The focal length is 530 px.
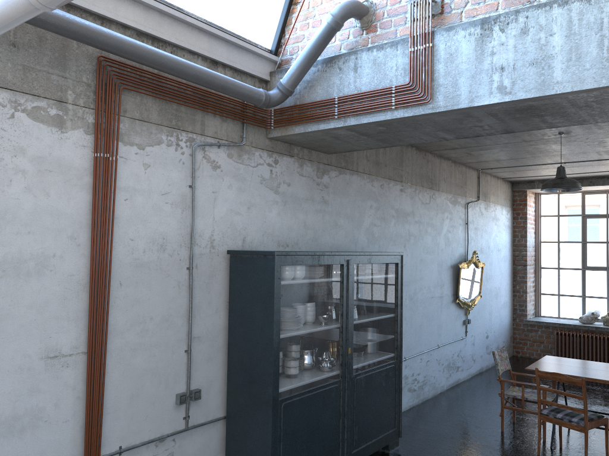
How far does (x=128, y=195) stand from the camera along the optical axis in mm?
4027

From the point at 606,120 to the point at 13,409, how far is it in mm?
4902

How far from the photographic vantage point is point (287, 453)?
15.1 ft

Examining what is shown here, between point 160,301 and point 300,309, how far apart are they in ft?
4.11

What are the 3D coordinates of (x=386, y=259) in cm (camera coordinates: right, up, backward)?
(93, -36, -601)

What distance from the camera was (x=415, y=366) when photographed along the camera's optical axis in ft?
25.9

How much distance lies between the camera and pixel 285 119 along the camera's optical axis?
5.14 metres

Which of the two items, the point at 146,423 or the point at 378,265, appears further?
the point at 378,265

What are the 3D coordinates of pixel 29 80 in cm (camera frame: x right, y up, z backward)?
(-180, 97, -345)

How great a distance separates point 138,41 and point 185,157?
3.33ft

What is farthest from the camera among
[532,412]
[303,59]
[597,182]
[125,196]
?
[597,182]

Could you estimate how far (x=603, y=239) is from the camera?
1146cm

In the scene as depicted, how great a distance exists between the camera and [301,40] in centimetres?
520

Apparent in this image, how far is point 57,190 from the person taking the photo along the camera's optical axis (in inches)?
141

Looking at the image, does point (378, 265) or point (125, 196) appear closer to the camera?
point (125, 196)

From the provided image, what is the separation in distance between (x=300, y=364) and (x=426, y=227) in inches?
164

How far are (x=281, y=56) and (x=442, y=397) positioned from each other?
19.3 ft

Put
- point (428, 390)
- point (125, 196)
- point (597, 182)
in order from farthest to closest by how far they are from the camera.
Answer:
point (597, 182), point (428, 390), point (125, 196)

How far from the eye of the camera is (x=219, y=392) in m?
4.75

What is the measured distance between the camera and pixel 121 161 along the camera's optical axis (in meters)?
3.98

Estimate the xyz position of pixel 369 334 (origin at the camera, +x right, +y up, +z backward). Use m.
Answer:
(0.70, -1.16, -5.74)

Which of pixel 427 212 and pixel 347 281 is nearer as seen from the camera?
pixel 347 281

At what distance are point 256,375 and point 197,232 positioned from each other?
4.37ft
